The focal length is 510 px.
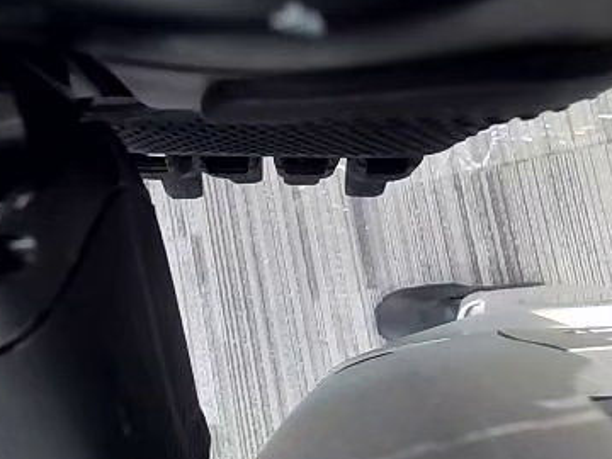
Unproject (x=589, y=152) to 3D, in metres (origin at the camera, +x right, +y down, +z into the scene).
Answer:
(0.289, -0.077, 0.587)

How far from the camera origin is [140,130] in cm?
7.0

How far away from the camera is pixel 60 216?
1.83 inches

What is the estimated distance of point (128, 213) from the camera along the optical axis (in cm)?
5.8

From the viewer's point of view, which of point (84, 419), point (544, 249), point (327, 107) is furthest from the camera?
point (544, 249)

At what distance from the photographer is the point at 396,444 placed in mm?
74

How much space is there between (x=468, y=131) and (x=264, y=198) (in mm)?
554

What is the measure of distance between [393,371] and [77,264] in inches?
2.67

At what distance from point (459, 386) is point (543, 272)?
21.19 inches

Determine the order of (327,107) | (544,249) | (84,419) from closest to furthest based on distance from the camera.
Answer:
1. (84,419)
2. (327,107)
3. (544,249)

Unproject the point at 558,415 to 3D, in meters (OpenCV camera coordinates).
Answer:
(0.038, 0.028, 0.081)

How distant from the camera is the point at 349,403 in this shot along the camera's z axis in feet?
0.278

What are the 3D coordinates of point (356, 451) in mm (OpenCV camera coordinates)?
(7, 32, 73)

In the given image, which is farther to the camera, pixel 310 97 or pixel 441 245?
pixel 441 245

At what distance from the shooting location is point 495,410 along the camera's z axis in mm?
84

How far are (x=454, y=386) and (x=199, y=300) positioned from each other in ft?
1.847

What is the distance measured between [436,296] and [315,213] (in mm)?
164

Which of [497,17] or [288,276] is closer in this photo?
[497,17]

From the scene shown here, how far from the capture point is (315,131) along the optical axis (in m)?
0.080

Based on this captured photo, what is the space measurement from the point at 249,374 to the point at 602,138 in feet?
1.503

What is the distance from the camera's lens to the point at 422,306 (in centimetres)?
56.9

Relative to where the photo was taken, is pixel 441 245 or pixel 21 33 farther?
pixel 441 245

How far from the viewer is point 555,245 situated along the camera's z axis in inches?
22.95
